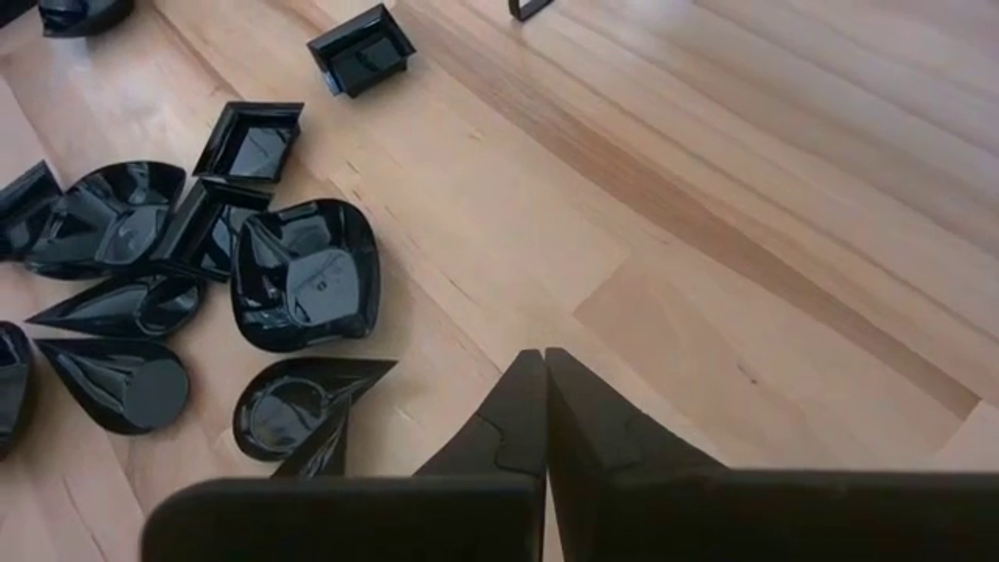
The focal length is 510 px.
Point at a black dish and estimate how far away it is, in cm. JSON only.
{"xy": [306, 275], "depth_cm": 27.3}
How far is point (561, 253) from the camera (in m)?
0.275
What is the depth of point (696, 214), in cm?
27.0
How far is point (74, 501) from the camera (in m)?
0.268
